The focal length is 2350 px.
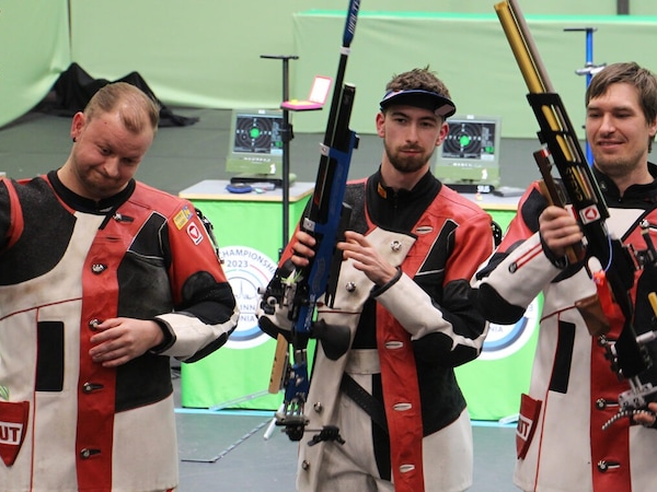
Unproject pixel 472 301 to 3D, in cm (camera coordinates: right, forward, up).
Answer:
(37, 607, -14)

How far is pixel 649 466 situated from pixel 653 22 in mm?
17455

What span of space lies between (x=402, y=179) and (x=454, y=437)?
71 centimetres

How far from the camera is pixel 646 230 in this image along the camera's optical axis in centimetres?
550

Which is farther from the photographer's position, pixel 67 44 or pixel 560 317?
pixel 67 44

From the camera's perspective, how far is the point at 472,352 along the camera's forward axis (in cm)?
612

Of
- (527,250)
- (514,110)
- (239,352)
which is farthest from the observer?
(514,110)

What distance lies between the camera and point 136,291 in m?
5.96

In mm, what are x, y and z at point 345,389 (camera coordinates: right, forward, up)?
(45, 6275, -384)

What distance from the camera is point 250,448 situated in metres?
10.8

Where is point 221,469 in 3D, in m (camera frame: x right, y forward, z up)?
(-0.47, 10.35, -0.99)

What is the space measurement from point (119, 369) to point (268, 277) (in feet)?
18.4

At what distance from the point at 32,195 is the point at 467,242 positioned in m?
1.18

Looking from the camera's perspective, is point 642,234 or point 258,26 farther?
point 258,26

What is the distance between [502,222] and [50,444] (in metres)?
5.72

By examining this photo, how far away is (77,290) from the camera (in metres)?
5.84

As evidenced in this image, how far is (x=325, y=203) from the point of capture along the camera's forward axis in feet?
19.3

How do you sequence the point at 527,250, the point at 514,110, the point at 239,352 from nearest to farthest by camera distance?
the point at 527,250 < the point at 239,352 < the point at 514,110

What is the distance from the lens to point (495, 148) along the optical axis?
12374mm

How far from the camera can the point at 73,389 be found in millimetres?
5814

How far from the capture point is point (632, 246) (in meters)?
5.33

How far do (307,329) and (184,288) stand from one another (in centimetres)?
35

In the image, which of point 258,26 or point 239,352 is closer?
point 239,352
